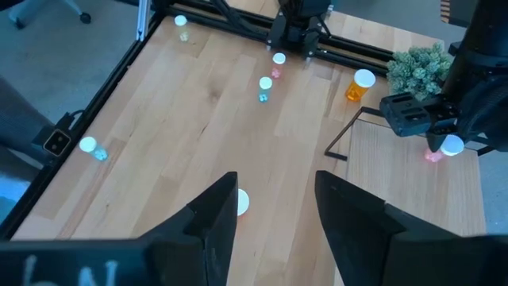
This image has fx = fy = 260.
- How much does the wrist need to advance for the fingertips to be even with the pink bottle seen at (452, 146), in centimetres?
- 22.0 cm.
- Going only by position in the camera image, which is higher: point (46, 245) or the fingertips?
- The fingertips.
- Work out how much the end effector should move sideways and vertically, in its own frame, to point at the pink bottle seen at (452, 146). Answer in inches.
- Right 10.1 in, down 2.7 in.
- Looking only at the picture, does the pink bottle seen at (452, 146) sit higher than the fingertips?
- Yes.
